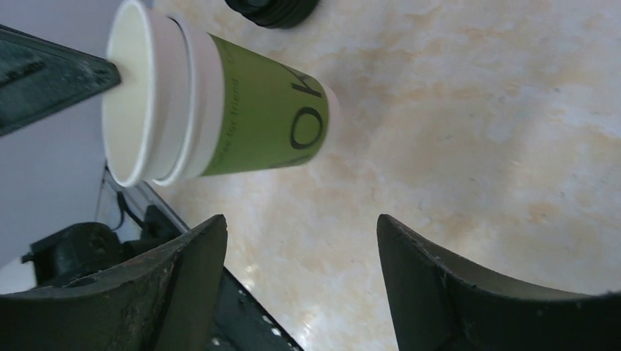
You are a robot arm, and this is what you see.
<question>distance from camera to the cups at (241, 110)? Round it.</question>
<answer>approximately 0.16 m</answer>
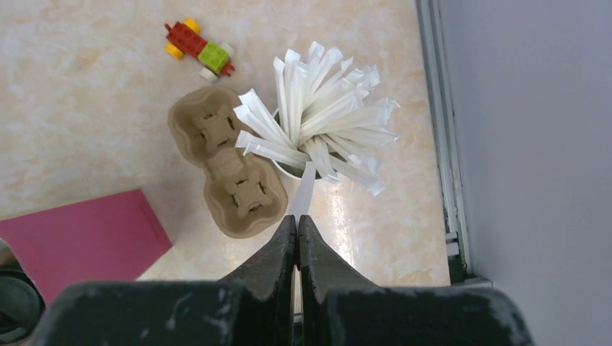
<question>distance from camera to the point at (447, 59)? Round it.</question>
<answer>approximately 0.56 m</answer>
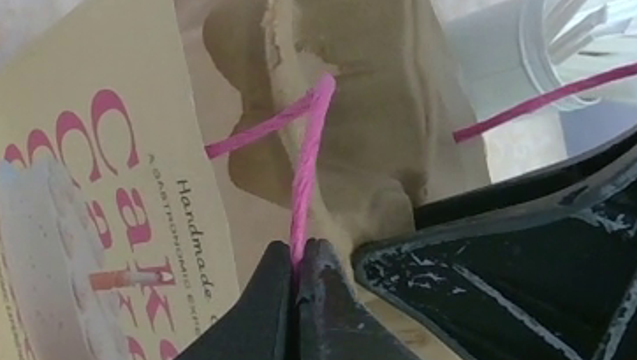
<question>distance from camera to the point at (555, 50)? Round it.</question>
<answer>approximately 0.58 m</answer>
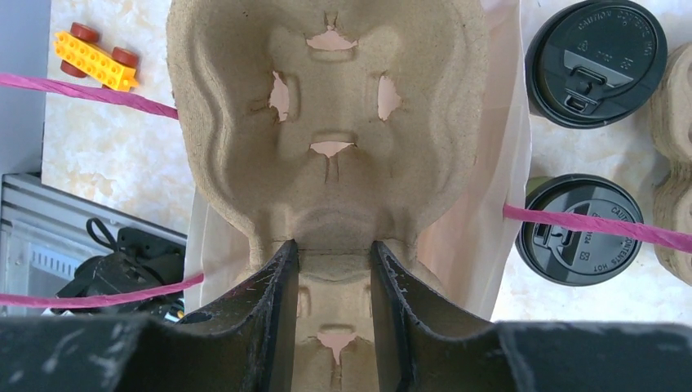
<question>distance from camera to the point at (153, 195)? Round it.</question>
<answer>approximately 0.48 m</answer>
